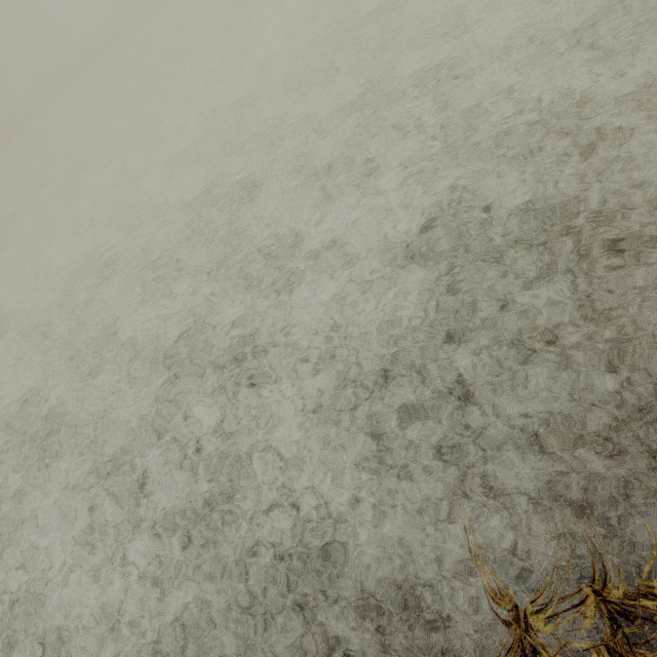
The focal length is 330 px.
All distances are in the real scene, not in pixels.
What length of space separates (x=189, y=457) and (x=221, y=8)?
100 ft

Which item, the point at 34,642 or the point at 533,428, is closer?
the point at 533,428

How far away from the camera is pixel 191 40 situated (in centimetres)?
2241

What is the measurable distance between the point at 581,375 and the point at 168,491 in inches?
227

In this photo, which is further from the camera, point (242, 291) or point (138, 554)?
point (242, 291)

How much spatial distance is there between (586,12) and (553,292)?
19.8ft

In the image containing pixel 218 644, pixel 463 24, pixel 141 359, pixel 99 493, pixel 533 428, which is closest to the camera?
pixel 533 428

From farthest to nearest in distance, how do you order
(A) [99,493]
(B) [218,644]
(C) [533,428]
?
1. (A) [99,493]
2. (B) [218,644]
3. (C) [533,428]

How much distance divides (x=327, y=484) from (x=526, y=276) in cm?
363

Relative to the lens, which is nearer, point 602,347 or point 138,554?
point 602,347

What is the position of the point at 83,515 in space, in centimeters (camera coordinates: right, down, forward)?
(-420, 322, 564)

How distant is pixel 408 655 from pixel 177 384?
5.17 meters

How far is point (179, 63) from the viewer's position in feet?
68.4

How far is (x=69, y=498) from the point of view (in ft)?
19.7

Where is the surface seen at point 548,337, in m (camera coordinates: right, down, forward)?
(2.51, 0.10, 3.75)

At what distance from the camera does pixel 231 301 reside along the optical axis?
6660mm

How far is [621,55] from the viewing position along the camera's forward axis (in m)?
5.18

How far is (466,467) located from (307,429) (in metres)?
2.06

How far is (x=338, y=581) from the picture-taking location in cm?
353

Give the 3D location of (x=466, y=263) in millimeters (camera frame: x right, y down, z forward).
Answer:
(1959, -925, 4660)

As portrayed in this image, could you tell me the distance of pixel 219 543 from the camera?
4336 mm

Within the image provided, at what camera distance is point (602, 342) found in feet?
11.5

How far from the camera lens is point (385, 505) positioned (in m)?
3.69
